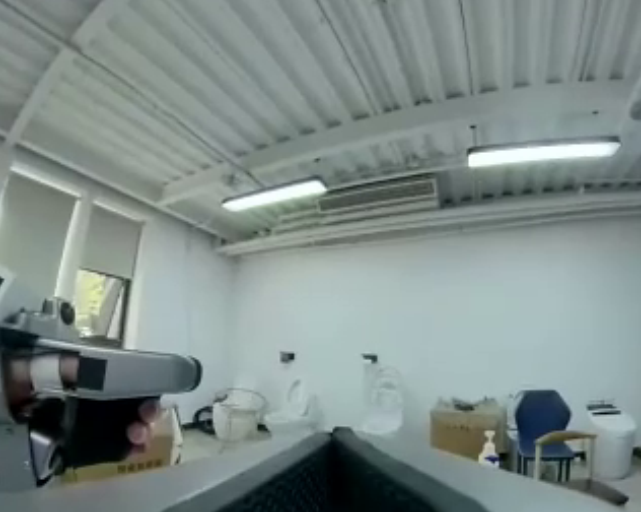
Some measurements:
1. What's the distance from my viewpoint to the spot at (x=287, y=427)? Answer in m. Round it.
3.0
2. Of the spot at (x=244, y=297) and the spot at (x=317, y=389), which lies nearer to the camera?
spot at (x=317, y=389)
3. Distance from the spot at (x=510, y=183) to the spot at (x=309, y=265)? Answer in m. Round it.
2.7
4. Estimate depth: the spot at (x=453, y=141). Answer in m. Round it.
2.5
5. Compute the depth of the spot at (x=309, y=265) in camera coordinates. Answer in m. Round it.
4.2
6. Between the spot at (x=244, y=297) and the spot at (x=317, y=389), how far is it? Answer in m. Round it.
1.8
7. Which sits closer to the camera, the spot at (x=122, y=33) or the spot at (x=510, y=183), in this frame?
spot at (x=122, y=33)
